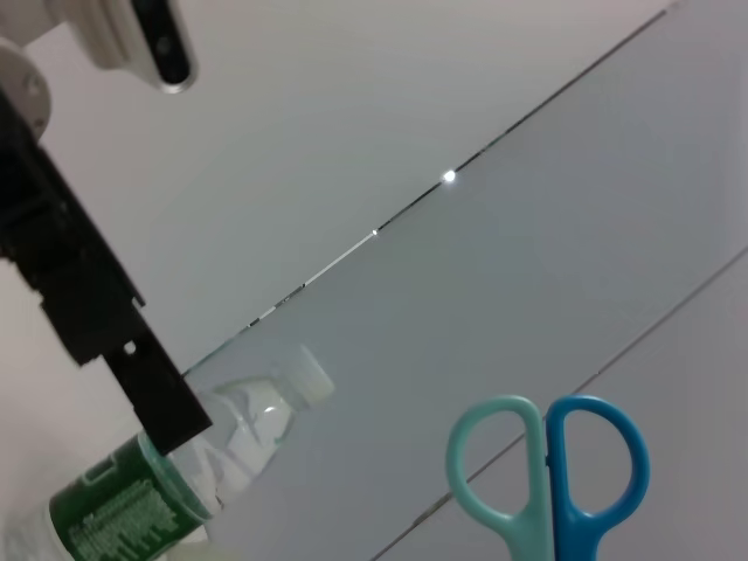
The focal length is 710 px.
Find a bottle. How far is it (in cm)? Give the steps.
Pixel: (142, 499)
Edges: (141, 433), (205, 520)
Apparent span = sqrt((205 - 141)^2 + (520 - 433)^2) = 108 px
Physical span: about 5.6 cm
Distance from the camera = focal length * physical span / apparent span = 710 * 5.6 / 108 = 36.8 cm
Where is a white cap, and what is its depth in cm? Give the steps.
Pixel: (305, 374)
Edges: (289, 353), (323, 400)
Apparent span = sqrt((323 - 289)^2 + (400 - 353)^2) = 58 px
Physical span: about 3.1 cm
Distance from the camera = focal length * physical span / apparent span = 710 * 3.1 / 58 = 37.9 cm
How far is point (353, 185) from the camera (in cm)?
88.6
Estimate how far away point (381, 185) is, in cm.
90.2
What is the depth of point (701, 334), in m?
0.601
